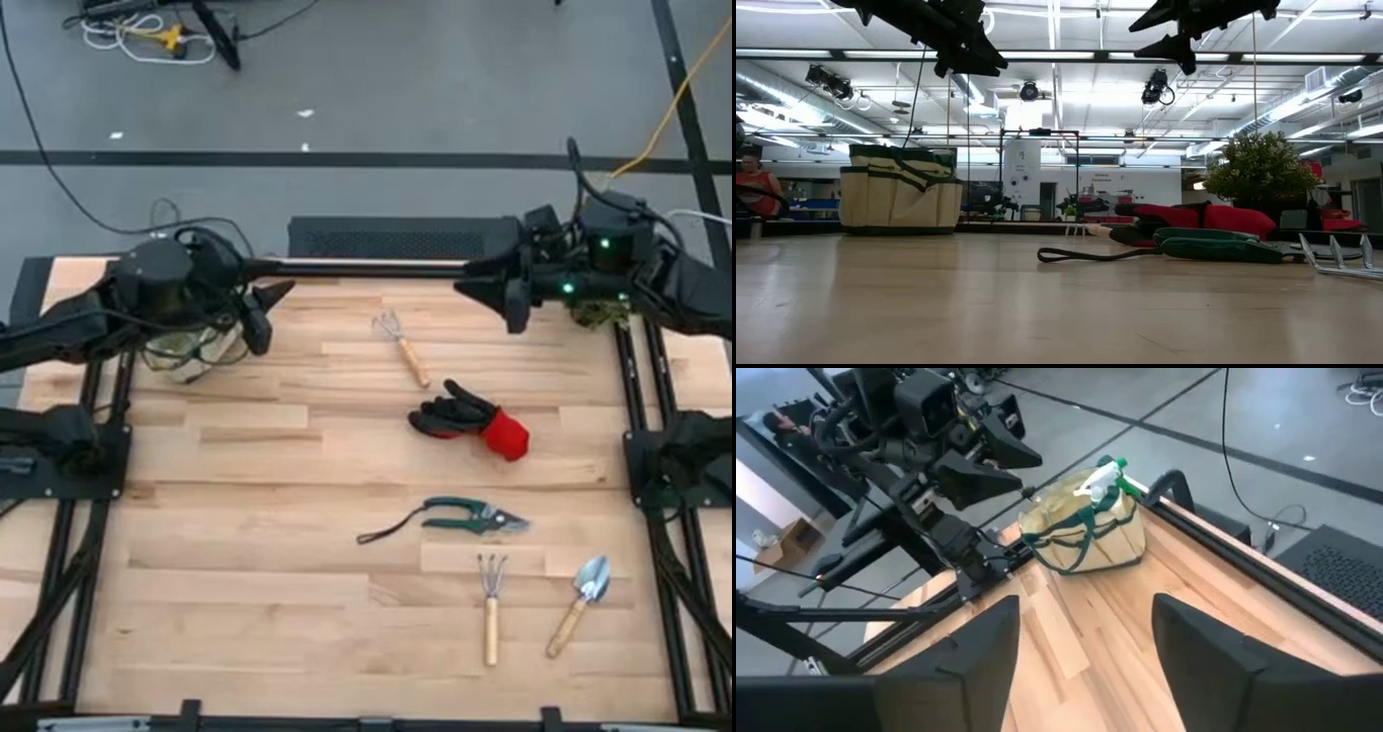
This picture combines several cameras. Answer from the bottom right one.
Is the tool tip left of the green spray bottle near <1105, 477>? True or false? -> true
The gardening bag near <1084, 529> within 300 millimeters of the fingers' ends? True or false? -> false
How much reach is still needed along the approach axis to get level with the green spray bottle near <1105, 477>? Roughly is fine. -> about 41 centimeters
